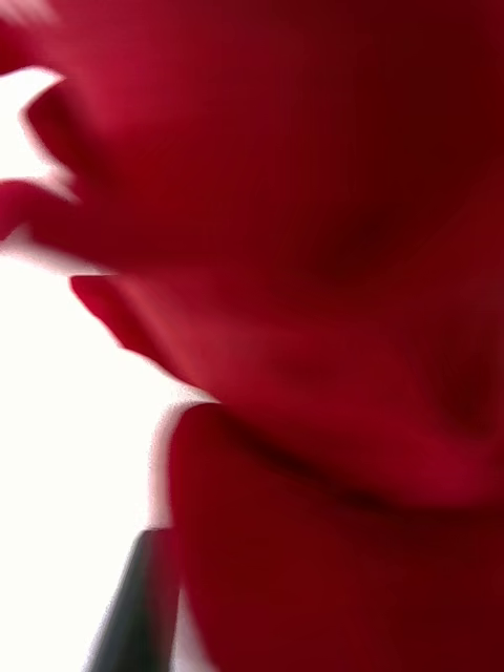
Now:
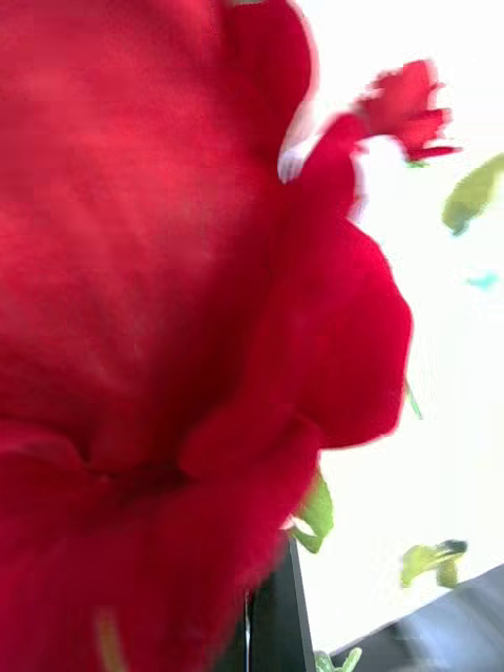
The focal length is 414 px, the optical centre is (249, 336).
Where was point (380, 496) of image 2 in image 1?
out of view
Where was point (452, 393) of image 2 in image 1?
out of view
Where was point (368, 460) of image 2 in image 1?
out of view
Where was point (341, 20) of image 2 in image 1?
out of view
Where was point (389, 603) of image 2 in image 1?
out of view
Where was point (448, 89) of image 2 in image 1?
out of view
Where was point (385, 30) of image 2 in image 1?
out of view
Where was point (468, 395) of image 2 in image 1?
out of view
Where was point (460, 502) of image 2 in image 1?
out of view
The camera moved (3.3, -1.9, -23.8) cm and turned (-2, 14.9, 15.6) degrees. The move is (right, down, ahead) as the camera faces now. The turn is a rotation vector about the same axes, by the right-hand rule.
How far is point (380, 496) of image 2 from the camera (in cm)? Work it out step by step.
Match in image 1: out of view, so can't triangulate
Depth by eye ≈ 41.4 cm
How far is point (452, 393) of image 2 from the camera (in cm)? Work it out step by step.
Match in image 1: out of view, so can't triangulate
Depth by eye ≈ 42.1 cm
